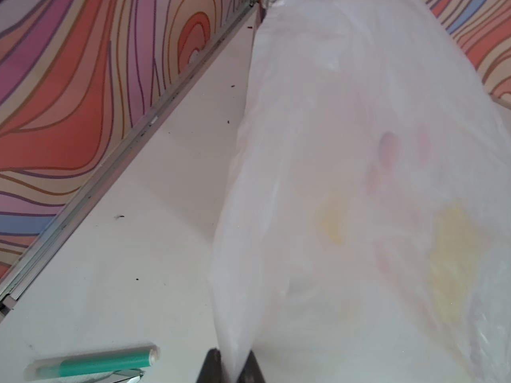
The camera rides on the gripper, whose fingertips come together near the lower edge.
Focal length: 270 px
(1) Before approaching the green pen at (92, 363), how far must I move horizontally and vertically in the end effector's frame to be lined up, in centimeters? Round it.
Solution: left: 14 centimeters, then down: 17 centimeters
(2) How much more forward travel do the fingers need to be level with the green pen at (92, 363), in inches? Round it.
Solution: 5 inches
